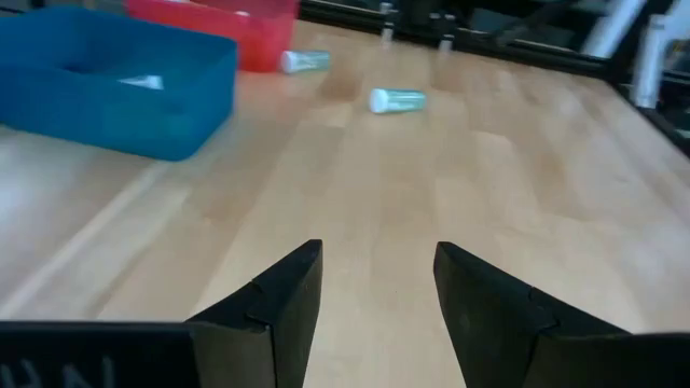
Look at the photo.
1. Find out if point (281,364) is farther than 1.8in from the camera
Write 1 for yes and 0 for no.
1
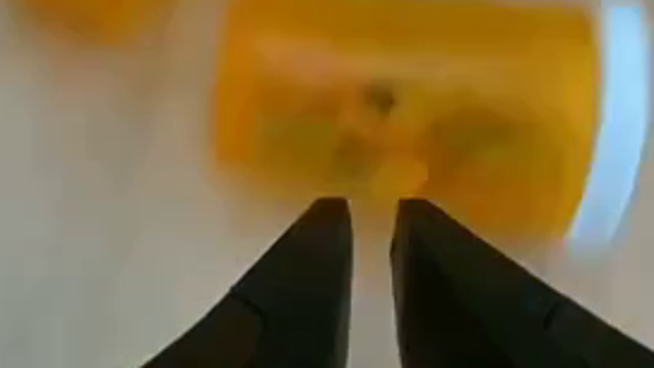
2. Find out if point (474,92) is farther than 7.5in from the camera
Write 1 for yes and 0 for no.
0
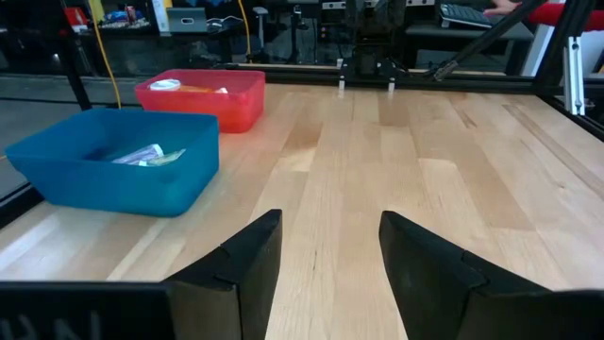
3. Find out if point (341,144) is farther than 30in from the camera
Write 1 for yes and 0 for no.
0
